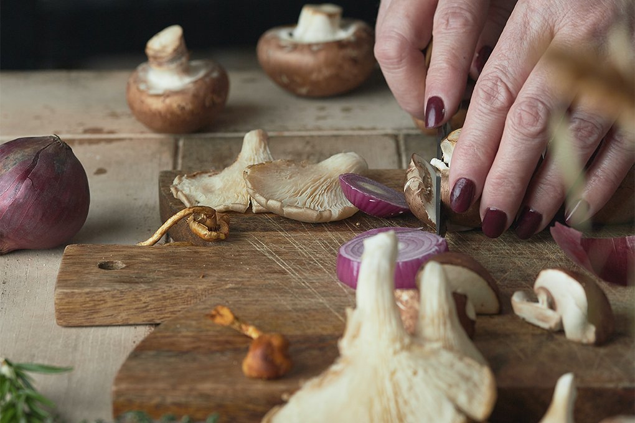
How long is the red onion slice located at (406, 255) in reality, in centimeters? Number only. 5
Which is farther from the spot the photo was taken from, the brown portobello mushroom located at (319, 53) or the knife? brown portobello mushroom
The oyster mushroom cap located at (305, 188) — how long is it, in centimeters? Number only. 6
For my lab report, what is the width of the brown portobello mushroom located at (319, 53), in centimeters? Number only. 7
Compare the depth of the red onion slice located at (406, 255) and the oyster mushroom cap located at (305, 188). Which is farther? oyster mushroom cap
Estimate how far the red onion slice located at (406, 255) lies from the knife located at (439, 156) in the physical scene. I need it in centimeters. Number only. 9
